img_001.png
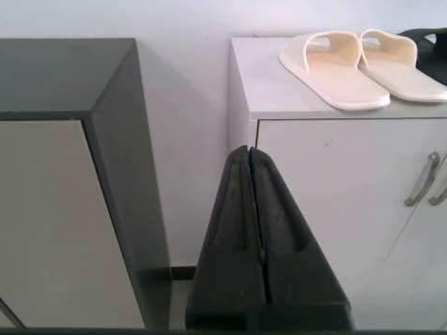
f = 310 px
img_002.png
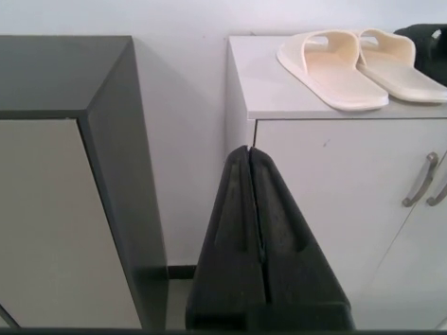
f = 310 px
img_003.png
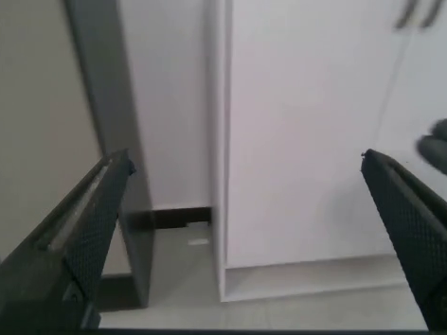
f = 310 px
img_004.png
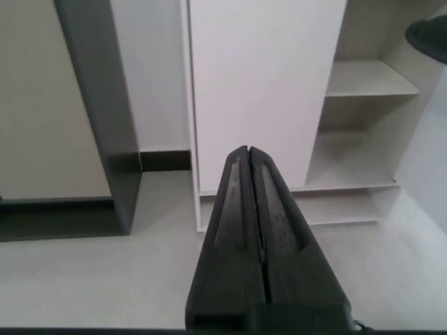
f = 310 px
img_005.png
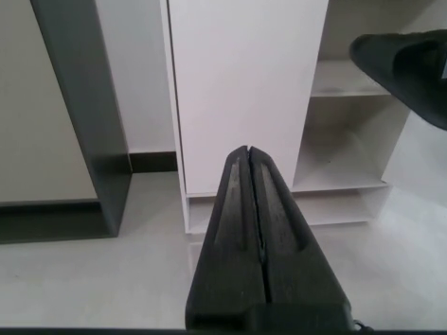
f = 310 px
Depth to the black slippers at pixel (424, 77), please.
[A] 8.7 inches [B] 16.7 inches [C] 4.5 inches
[B]
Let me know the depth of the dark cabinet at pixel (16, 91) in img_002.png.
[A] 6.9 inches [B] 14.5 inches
[B]
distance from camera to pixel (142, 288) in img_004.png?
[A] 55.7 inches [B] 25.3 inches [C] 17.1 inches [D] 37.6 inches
[B]
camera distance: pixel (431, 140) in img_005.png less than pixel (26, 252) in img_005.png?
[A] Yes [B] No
[A]
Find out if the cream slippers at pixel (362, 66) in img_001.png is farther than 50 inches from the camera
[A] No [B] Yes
[A]
